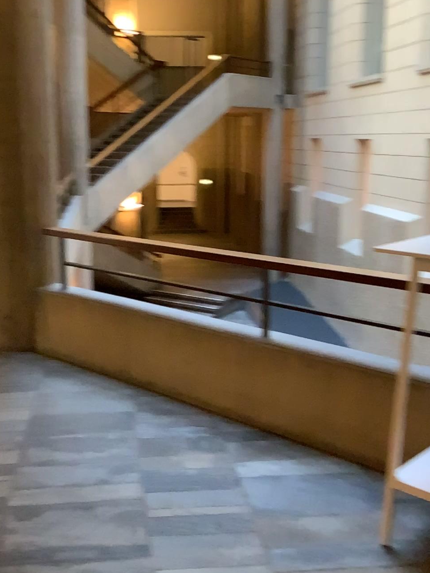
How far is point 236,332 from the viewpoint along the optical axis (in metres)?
3.92

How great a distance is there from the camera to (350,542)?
2.85 metres

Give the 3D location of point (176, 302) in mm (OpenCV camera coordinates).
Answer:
(-244, 101, 4510)

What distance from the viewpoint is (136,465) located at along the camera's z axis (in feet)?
11.2

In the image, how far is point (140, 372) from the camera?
175 inches

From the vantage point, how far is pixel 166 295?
4.61 meters

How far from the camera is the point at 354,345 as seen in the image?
358 cm

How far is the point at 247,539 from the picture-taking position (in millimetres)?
2845

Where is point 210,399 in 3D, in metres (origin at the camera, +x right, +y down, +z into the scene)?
(-0.03, 0.64, 4.09)

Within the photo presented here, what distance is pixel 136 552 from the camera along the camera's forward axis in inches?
107

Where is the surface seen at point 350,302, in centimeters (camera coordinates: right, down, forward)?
(67, 8, 359)

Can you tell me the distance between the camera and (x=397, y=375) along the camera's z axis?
8.99ft
